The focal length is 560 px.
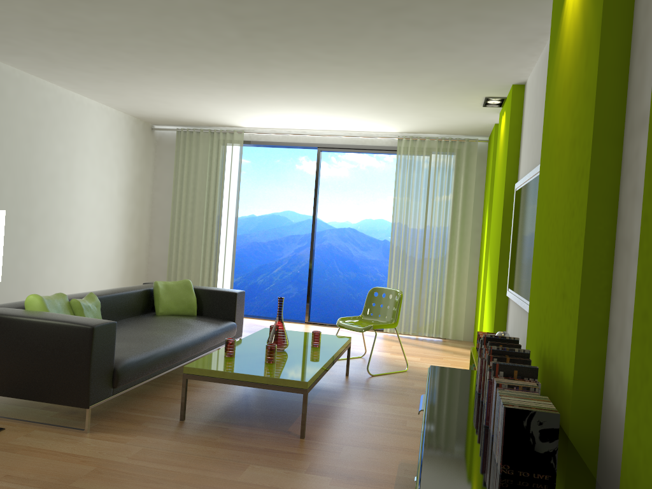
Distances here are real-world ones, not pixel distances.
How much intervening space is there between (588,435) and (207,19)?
11.0ft

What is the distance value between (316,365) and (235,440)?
0.79 m

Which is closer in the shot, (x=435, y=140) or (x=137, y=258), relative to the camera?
(x=435, y=140)

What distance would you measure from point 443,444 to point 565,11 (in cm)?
209

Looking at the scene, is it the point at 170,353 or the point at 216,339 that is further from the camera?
the point at 216,339

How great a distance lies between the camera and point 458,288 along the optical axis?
23.6 ft

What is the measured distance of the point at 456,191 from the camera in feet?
23.7

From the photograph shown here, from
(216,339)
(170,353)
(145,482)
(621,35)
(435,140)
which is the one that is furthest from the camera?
(435,140)

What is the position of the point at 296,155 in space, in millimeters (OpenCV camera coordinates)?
(-729, -2201, 13894)

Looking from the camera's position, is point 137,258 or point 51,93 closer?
point 51,93

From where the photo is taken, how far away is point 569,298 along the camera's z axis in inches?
84.8

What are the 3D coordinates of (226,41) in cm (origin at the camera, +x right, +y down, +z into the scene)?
(-75, -153, 425)

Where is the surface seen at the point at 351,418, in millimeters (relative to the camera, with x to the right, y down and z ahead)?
(172, 1188, 3865)

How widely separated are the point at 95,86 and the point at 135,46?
5.74 ft

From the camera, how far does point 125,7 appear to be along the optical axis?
373 cm

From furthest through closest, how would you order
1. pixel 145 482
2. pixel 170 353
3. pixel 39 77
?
1. pixel 39 77
2. pixel 170 353
3. pixel 145 482

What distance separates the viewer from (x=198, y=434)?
3.35 meters

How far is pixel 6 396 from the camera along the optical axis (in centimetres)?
334

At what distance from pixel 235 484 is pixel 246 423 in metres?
0.89

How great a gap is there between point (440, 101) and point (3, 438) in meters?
4.55

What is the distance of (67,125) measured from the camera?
20.6 ft

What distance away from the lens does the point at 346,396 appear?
436 cm

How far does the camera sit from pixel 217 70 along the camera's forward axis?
16.5 feet
